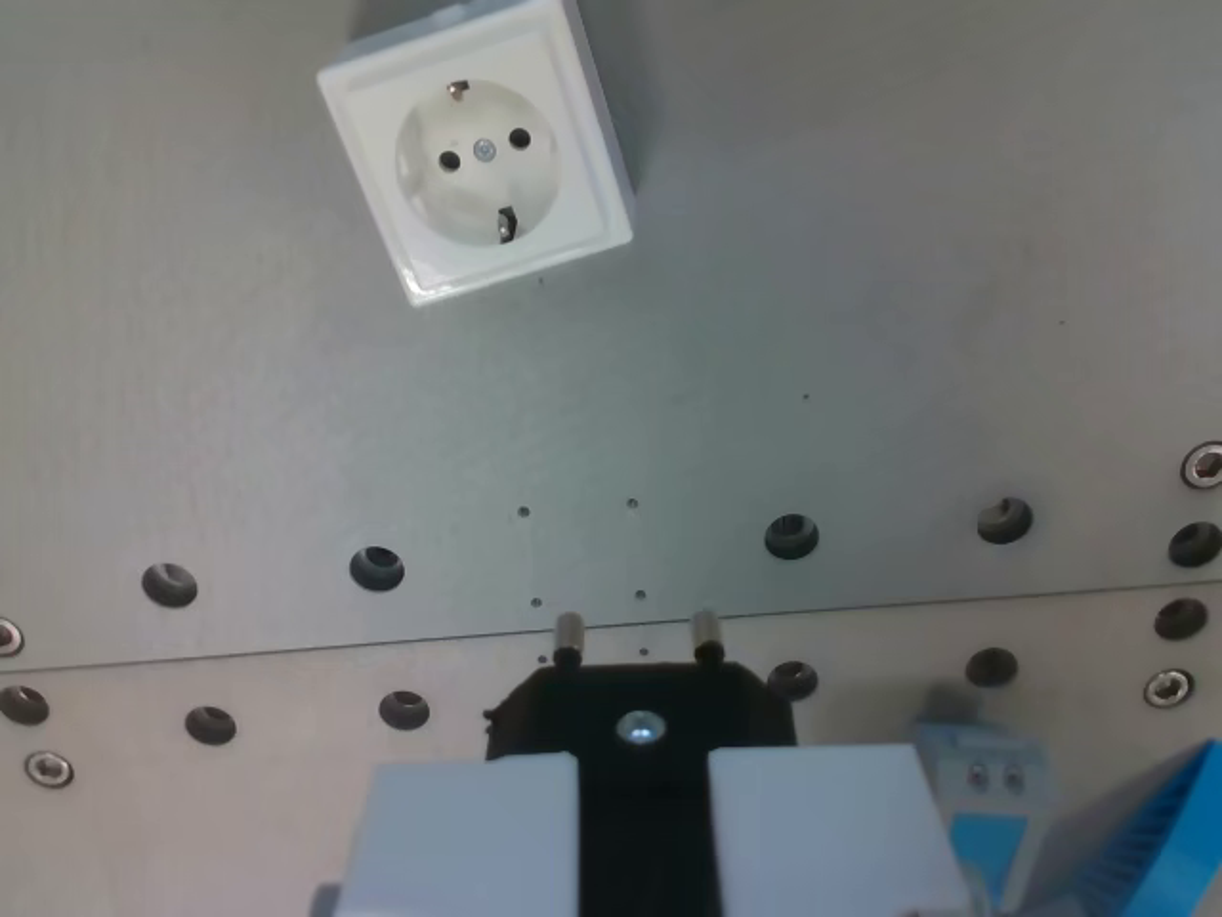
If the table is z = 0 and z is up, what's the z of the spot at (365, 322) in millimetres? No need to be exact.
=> 0 millimetres
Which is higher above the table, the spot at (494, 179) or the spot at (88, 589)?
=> the spot at (494, 179)
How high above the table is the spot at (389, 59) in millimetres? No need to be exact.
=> 49 millimetres
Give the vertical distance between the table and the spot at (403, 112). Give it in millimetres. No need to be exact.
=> 52 millimetres
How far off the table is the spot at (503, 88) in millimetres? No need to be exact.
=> 44 millimetres
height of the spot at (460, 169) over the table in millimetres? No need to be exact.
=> 33 millimetres
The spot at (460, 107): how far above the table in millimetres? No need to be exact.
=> 42 millimetres
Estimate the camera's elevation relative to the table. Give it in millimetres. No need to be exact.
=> 335 millimetres
